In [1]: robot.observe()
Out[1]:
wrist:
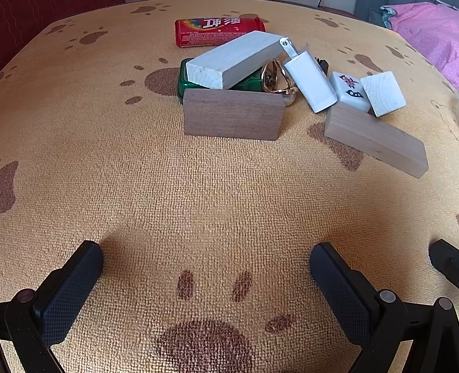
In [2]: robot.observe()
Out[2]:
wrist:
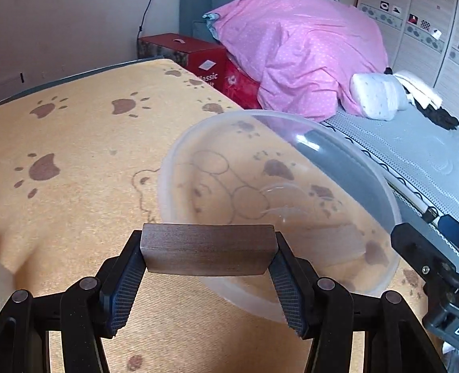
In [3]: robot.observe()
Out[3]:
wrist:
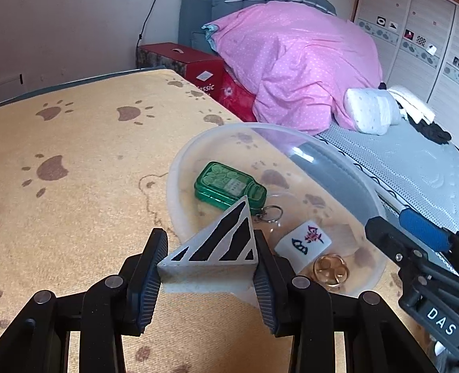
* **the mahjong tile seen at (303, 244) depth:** 180 millimeters.
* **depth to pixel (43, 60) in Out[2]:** 976 millimeters.
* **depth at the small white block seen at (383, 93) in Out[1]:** 145 millimeters.
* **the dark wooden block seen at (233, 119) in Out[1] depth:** 142 millimeters.
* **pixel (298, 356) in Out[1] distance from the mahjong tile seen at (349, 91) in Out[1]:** 181 millimeters.
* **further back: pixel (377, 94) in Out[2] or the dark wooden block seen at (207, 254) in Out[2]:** Pixel (377, 94) in Out[2].
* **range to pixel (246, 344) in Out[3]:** 150 millimeters.
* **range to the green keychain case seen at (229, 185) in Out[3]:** 230 millimeters.
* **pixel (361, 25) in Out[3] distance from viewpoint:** 2646 millimeters.
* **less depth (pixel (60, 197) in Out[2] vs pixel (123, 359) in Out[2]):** Pixel (123, 359) in Out[2].
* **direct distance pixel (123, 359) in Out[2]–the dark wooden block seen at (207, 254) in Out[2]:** 101 millimeters.
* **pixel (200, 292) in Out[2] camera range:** 161 millimeters.
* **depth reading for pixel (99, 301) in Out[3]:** 65 millimeters.
